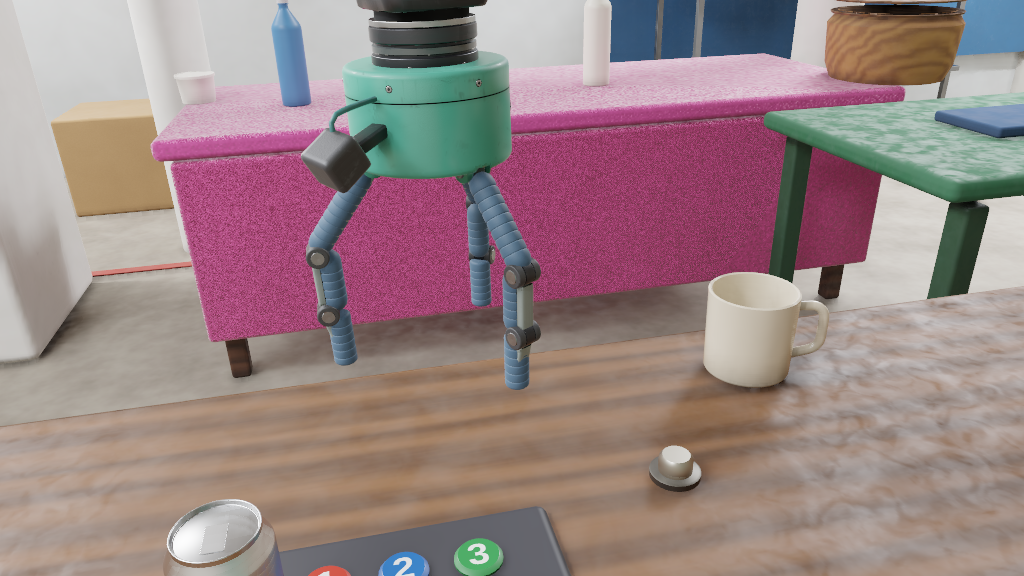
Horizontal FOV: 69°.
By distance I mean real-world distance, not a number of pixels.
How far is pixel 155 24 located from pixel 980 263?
3.441 metres

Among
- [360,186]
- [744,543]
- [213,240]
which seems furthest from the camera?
[213,240]

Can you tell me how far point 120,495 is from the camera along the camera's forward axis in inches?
27.19

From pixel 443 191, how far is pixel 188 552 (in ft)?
5.854

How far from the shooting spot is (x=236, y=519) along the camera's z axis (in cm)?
46.2

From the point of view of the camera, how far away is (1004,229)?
131.89 inches

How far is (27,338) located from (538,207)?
5.693 feet

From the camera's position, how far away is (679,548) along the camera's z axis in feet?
2.012

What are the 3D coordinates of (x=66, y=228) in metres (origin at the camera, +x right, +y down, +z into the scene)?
(-1.704, -0.228, 2.827)

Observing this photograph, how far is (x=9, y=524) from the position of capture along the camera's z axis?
2.162 feet

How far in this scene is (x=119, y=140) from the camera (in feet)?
12.181

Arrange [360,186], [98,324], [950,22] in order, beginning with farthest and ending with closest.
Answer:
[98,324] > [950,22] > [360,186]

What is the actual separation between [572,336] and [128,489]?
1.929 metres

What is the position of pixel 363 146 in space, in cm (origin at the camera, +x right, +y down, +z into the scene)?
(-8.1, -7.7, 40.2)

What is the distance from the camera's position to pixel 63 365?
2.447m

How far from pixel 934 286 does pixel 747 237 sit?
83.0 centimetres

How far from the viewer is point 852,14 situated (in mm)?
2390

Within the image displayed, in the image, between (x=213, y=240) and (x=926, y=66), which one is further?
(x=926, y=66)

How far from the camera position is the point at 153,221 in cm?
374.0

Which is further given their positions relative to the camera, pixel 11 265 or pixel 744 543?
pixel 11 265

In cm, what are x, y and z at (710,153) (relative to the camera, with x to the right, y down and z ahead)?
(62.1, -42.1, 231.1)

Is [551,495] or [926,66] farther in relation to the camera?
[926,66]

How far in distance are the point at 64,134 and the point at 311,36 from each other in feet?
4.976
